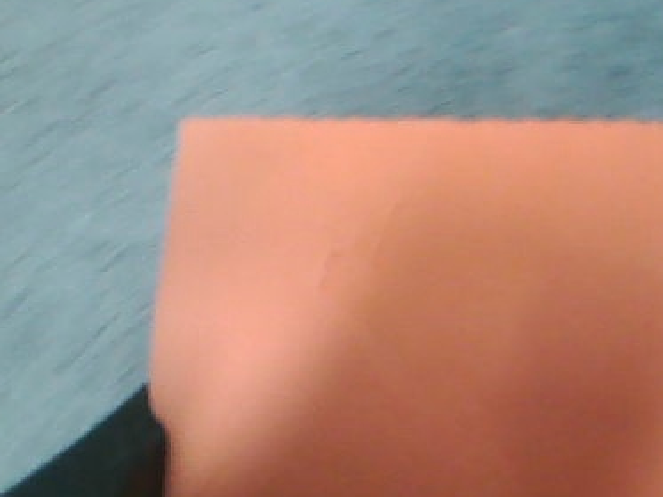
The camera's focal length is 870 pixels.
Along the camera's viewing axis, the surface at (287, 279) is 98mm out.
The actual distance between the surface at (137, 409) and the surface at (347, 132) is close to 39mm.
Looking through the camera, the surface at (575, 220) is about 94mm away.
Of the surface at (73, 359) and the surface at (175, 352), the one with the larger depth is the surface at (73, 359).
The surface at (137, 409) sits 102mm from the camera.
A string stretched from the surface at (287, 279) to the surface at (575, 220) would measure 33mm.
